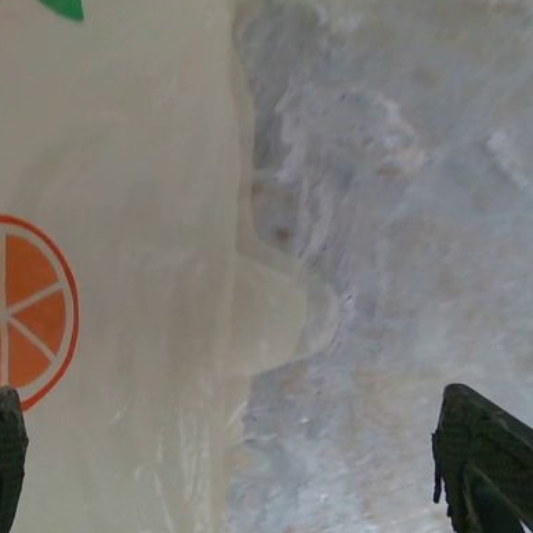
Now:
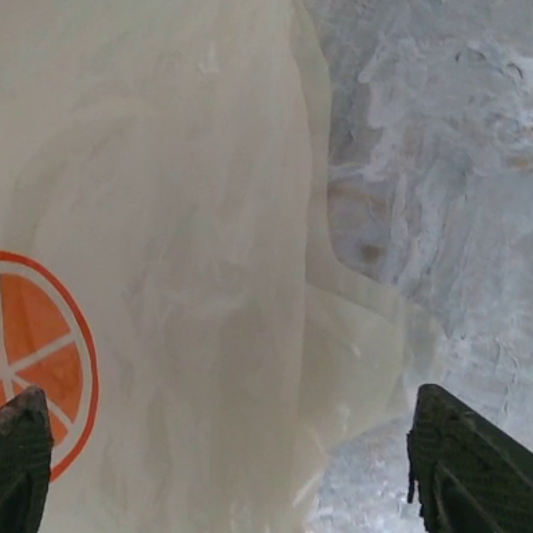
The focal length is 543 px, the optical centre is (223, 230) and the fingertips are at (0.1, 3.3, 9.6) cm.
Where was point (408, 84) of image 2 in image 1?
[309, 115]
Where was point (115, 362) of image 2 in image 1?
[93, 306]
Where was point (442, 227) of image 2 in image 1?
[333, 216]
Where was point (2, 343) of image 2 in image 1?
[3, 290]
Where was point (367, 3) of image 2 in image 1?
[281, 57]
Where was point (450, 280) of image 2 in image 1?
[340, 256]
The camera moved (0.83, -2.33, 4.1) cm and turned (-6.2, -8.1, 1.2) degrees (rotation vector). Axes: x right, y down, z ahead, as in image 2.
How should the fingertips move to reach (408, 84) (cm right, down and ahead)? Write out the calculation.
Same point in image 1: (309, 115)
Lens distortion: small
Without the rotation = (309, 115) rotated by (6.2, 8.1, -1.2) degrees = (391, 44)
Shift in y = 44 - 84 = -40 px
Pixels from centre = 44 - 230 = -186 px
Depth = (focal length * move down - pixels from centre * move ahead) / shift = (543 * (-2.33) - (-186) * 4.1) / (-40) = (-1265.19 - (-762.6)) / (-40) = -502.59 / (-40) = 12.6 cm
Right of the camera = (x - centre x) * depth / focal length = (408 - 223) * 12.6 / 543 = 4.3 cm
Down from the camera = (y - centre y) * depth / focal length = (84 - 230) * 12.6 / 543 = -3.4 cm
From the fingertips = (right, down, depth) - fingertips = (4.3, -3.4, 12.6) - (0.1, 3.3, 9.6) = (4.2, -6.7, 3.0) cm
Between the fingers? no
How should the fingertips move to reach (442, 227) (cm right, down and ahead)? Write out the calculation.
Same point in image 1: (333, 216)
Lens distortion: small
Without the rotation = (333, 216) rotated by (6.2, 8.1, -1.2) degrees = (416, 152)
Shift in y = 152 - 227 = -75 px
Pixels from centre = 152 - 230 = -78 px
Depth = (focal length * move down - pixels from centre * move ahead) / shift = (543 * (-2.33) - (-78) * 4.1) / (-75) = (-1265.19 - (-319.8)) / (-75) = -945.39 / (-75) = 12.6 cm
Right of the camera = (x - centre x) * depth / focal length = (442 - 223) * 12.6 / 543 = 5.1 cm
Down from the camera = (y - centre y) * depth / focal length = (227 - 230) * 12.6 / 543 = -0.1 cm
From the fingertips = (right, down, depth) - fingertips = (5.1, -0.1, 12.6) - (0.1, 3.3, 9.6) = (5.0, -3.4, 3.0) cm
Between the fingers? no
